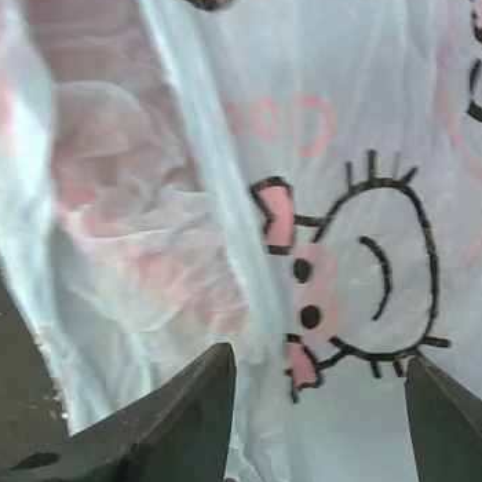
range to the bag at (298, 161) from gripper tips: 5.5 centimetres
